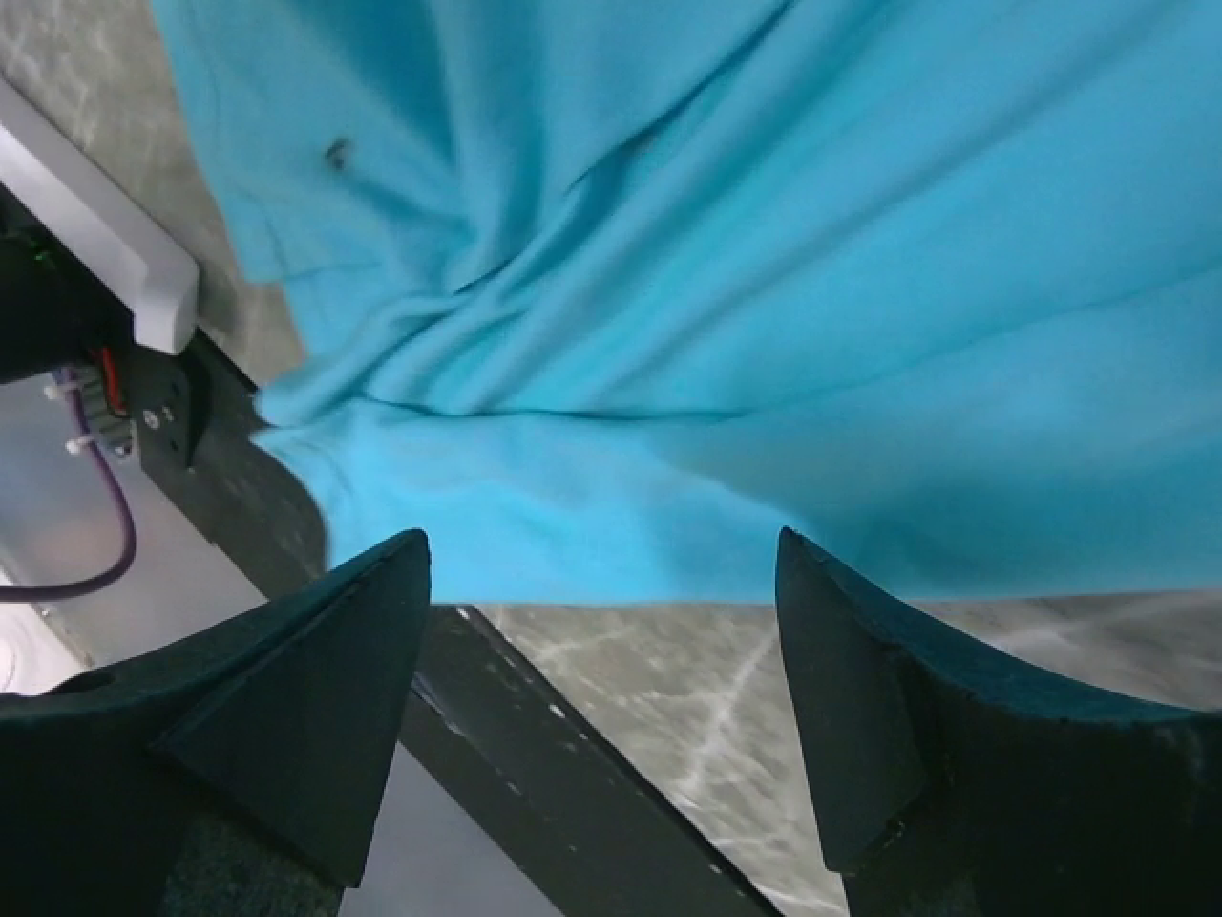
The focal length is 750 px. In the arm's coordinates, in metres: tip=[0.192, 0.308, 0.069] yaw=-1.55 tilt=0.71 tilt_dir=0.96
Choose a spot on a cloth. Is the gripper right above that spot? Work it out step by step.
Cloth: pixel (659, 281)
Spot straight below the gripper: (725, 451)
Gap right in the image ≈ -0.022 m
Gap up in the image ≈ 0.038 m
Image right, in the arm's axes = (cos(yaw), sin(yaw)) = (cos(-1.55), sin(-1.55)) = (0.021, -1.000)
Image up, in the arm's axes = (-sin(yaw), cos(yaw)) = (1.000, 0.021)
Move = gap right · image right + gap up · image up = -0.022 · (0.021, -1.000) + 0.038 · (1.000, 0.021) = (0.038, 0.023) m
Goal = tip + move = (0.192, 0.308) + (0.038, 0.023) = (0.230, 0.331) m
Distance to move = √(0.038² + 0.023²) = 0.044 m
Lined up (within 0.02 m)? 0.044 ≥ 0.02, so no
